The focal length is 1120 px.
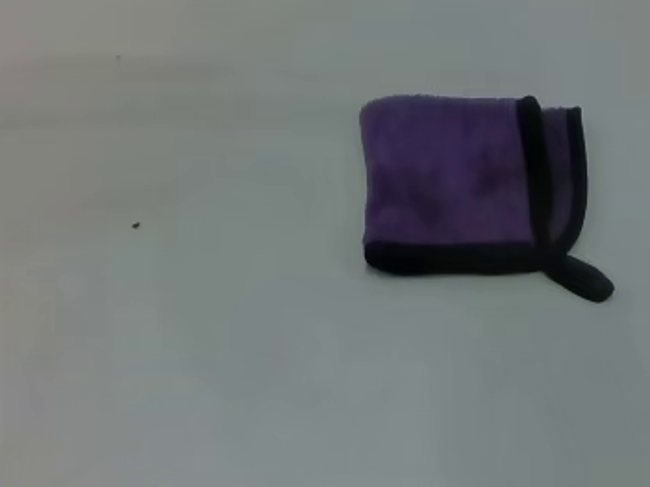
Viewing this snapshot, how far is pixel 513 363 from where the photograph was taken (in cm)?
53.9

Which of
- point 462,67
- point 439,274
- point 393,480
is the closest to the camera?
point 393,480

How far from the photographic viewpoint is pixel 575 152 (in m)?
0.605

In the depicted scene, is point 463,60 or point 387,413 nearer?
point 387,413

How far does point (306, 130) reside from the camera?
2.095ft

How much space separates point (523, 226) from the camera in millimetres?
576

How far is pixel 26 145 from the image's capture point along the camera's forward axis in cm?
64.5

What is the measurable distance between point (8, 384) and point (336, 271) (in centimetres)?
16.8

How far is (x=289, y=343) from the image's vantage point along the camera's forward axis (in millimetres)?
555

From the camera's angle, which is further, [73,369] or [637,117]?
[637,117]

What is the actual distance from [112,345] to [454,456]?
17.8 centimetres

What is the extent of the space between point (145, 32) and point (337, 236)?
7.64 inches

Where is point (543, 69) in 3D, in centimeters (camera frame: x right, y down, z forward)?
(12.7, -10.1, 65.6)

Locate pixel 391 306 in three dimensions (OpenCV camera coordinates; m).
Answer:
(0.033, 0.032, 0.563)

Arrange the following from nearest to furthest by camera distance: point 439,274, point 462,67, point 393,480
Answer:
point 393,480
point 439,274
point 462,67

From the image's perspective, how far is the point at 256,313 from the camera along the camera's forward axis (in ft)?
1.859

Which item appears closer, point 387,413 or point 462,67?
point 387,413

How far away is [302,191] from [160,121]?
0.318 feet

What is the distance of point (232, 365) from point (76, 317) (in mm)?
85

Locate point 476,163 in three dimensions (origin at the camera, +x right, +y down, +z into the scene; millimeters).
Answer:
(81, -43, 604)

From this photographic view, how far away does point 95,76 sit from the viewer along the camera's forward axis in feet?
2.209

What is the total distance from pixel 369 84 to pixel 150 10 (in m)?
0.147

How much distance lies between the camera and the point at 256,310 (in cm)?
56.8
